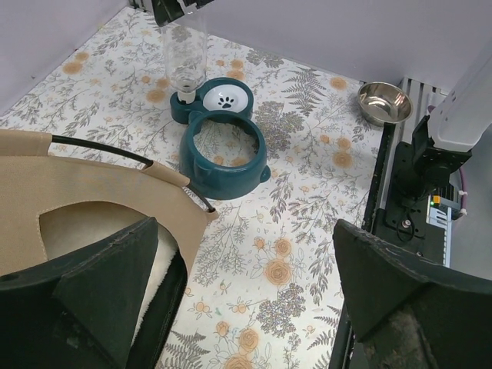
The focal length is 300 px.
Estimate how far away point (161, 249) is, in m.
0.39
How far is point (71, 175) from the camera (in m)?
0.25
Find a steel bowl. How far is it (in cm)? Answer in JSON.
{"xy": [385, 104], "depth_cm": 66.7}
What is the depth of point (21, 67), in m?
0.59
